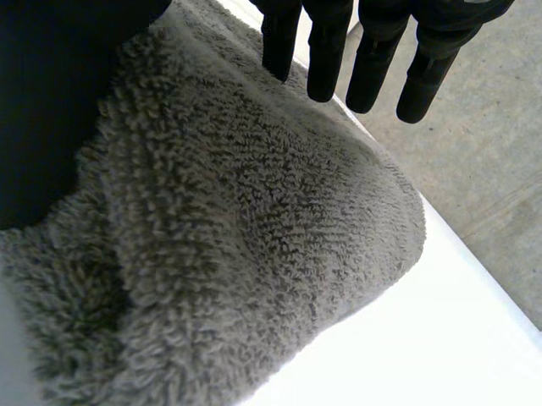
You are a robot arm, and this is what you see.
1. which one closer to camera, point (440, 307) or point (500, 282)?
Point (440, 307)
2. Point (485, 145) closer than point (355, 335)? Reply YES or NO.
NO
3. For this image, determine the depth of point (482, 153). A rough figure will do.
0.63 m
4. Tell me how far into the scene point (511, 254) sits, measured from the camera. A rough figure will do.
0.57 m
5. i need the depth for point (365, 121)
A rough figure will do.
0.81 m
